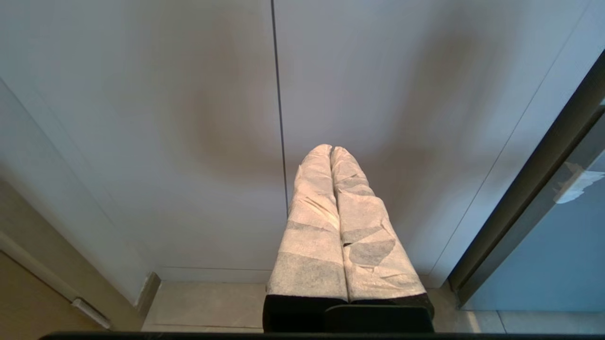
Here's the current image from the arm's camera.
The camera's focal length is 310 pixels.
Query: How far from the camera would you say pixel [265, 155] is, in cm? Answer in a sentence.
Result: From the viewpoint of this photo, pixel [265, 155] is 66.2 centimetres away.
